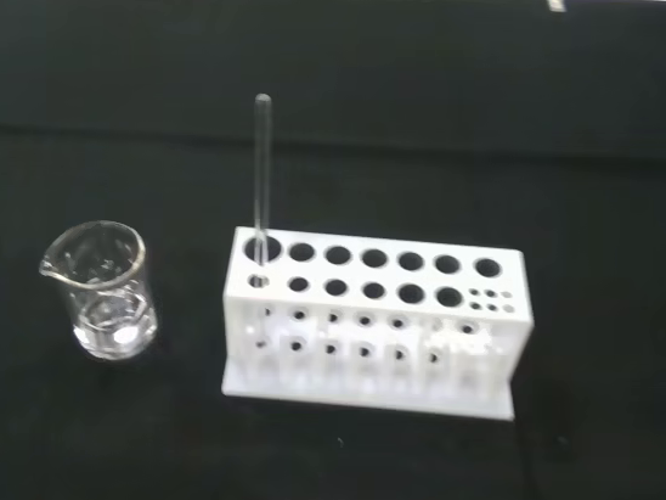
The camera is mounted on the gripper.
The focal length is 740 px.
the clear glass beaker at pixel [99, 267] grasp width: 6 cm
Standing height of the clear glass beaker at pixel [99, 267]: 10 cm
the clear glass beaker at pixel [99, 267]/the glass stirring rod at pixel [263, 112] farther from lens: the clear glass beaker
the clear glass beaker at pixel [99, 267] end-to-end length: 11 cm
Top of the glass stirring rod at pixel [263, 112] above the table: 24 cm
